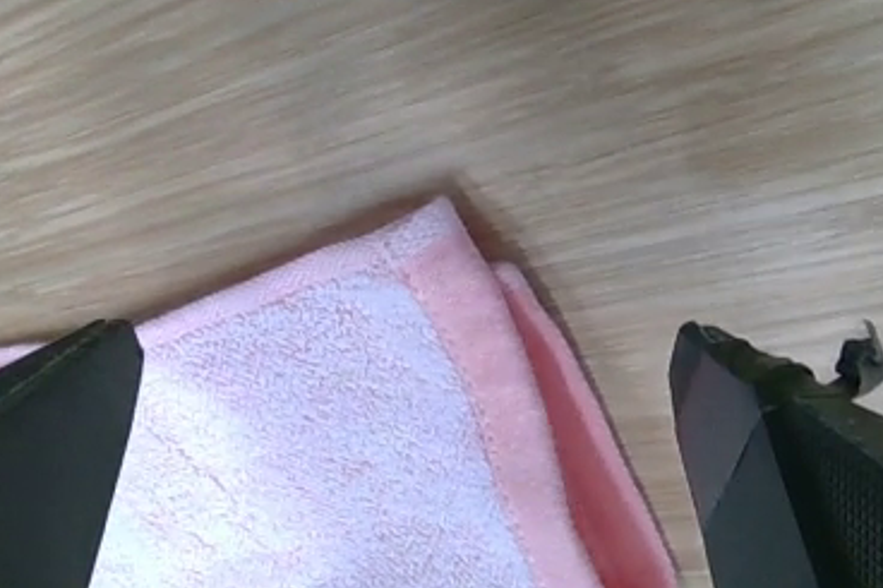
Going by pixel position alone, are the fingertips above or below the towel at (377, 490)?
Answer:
Above.
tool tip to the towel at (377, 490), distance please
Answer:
9.9 centimetres.
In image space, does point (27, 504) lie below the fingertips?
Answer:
Yes.
